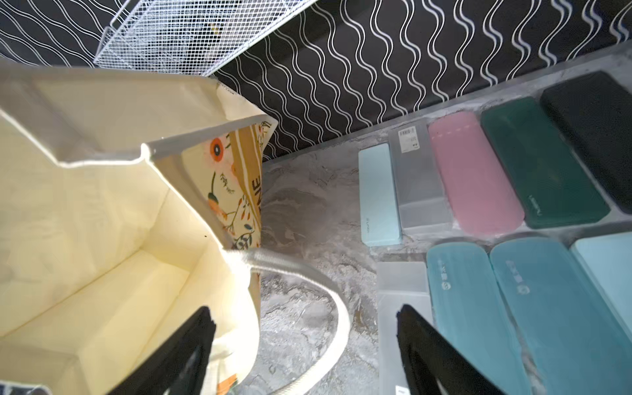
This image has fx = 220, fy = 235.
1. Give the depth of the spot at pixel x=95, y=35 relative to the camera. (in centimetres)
47 centimetres.
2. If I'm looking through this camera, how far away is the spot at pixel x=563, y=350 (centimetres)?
23 centimetres.
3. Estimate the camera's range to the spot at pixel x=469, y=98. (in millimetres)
447 millimetres.
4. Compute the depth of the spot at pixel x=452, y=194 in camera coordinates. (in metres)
0.36 metres.
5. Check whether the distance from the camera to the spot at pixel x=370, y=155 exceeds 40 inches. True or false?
False.
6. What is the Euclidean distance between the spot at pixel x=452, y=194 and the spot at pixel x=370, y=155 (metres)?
0.17 metres.
